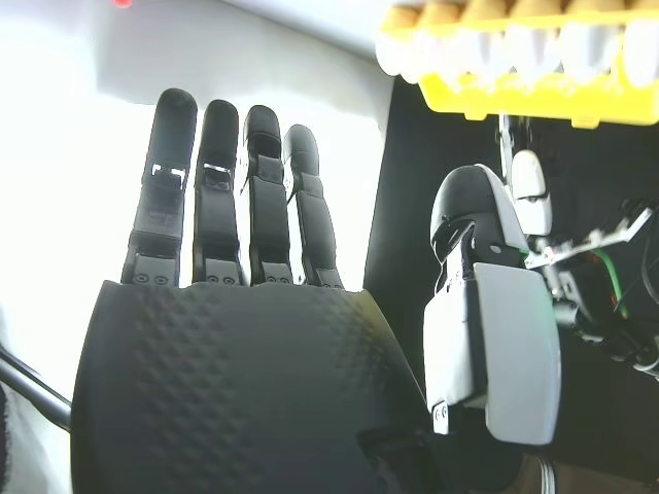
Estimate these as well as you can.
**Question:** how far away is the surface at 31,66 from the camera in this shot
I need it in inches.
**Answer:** 11.3

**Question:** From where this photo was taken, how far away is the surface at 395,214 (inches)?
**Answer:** 25.8

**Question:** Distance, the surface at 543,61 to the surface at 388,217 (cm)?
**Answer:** 39.5

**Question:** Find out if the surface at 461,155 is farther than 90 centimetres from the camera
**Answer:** no

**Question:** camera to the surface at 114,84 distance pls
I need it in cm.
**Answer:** 32.8

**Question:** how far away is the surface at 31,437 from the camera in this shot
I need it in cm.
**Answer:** 36.6

